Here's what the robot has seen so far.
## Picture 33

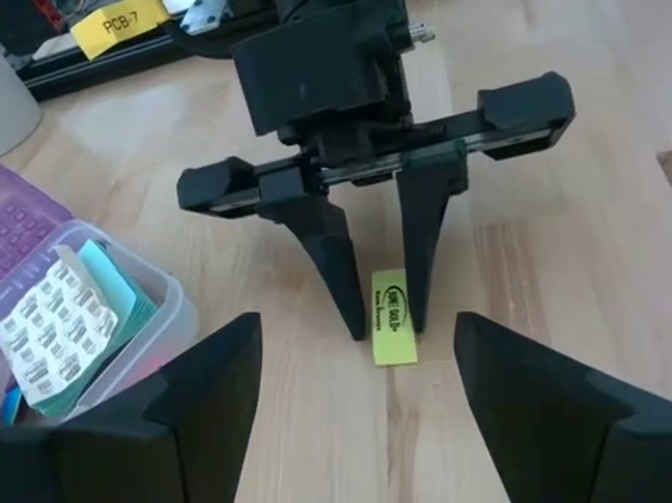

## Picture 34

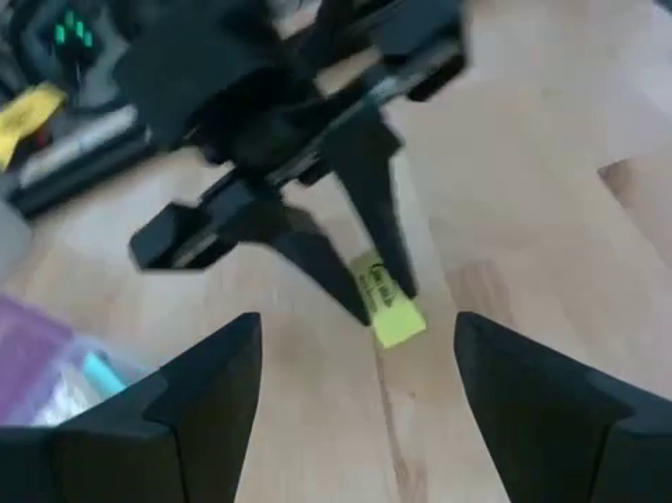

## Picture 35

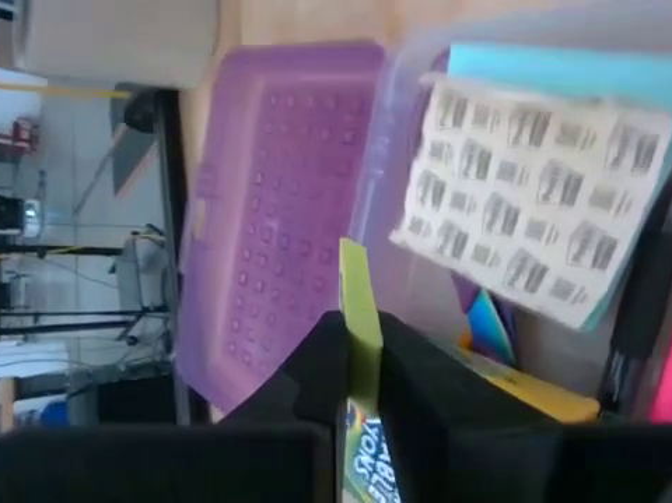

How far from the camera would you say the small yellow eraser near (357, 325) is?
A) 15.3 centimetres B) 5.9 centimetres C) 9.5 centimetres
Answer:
C) 9.5 centimetres
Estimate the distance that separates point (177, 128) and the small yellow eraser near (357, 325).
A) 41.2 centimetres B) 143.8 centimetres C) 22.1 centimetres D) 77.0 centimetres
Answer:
A) 41.2 centimetres
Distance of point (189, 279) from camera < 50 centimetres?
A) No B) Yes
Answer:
B) Yes
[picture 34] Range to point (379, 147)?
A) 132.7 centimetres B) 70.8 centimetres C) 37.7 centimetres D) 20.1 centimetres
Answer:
D) 20.1 centimetres
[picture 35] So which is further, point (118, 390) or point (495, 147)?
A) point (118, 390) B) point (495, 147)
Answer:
A) point (118, 390)
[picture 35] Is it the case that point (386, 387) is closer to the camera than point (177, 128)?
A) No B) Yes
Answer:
B) Yes
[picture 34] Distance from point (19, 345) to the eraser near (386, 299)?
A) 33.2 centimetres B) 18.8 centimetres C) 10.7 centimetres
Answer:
A) 33.2 centimetres
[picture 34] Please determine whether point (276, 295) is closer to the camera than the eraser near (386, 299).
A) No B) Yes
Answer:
A) No
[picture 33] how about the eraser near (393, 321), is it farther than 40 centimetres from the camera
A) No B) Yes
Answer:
A) No
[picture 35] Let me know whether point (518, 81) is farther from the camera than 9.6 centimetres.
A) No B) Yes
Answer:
B) Yes
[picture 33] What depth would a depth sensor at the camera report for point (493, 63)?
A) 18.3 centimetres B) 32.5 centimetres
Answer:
B) 32.5 centimetres
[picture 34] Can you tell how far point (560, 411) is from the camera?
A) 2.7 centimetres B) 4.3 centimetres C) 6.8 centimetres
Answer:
C) 6.8 centimetres
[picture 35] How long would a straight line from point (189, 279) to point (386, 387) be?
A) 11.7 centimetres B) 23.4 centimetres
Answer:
B) 23.4 centimetres
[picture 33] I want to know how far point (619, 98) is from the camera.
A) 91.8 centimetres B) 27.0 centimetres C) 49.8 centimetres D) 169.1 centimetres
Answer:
B) 27.0 centimetres
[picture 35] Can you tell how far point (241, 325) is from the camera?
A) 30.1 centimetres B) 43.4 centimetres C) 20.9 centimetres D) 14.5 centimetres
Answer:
A) 30.1 centimetres
